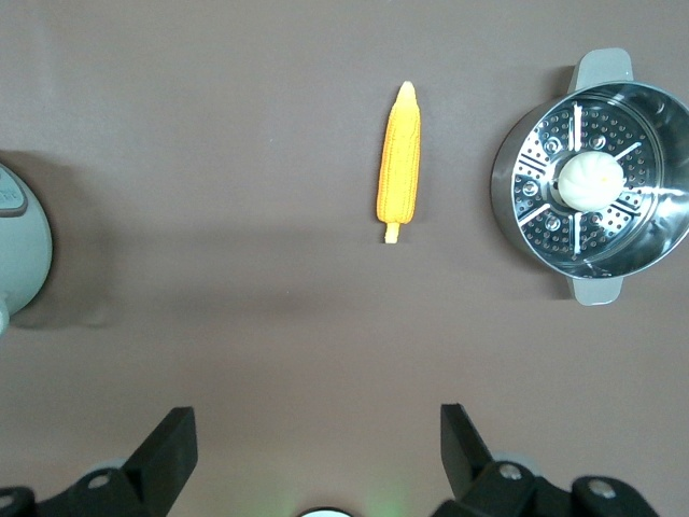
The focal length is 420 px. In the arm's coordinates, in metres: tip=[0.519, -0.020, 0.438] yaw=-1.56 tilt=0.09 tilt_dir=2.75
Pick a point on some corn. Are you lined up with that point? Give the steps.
Corn: at (398, 180)
Where the gripper would land: (346, 242)
Offset right in the image ≈ 0.068 m
Offset up in the image ≈ 0.086 m
Image right, in the arm's axes = (cos(yaw), sin(yaw)) = (cos(-1.56), sin(-1.56)) = (0.011, -1.000)
Image up, in the arm's axes = (-sin(yaw), cos(yaw)) = (1.000, 0.011)
Move = offset right × image right + offset up × image up = 0.068 × (0.011, -1.000) + 0.086 × (1.000, 0.011) = (0.087, -0.067) m
Target = tip + move = (0.519, -0.020) + (0.087, -0.067) = (0.606, -0.087) m
Distance to move = √(0.087² + (-0.067)²) = 0.110 m
Lined up (within 0.02 m)? 0.110 ≥ 0.02, so no
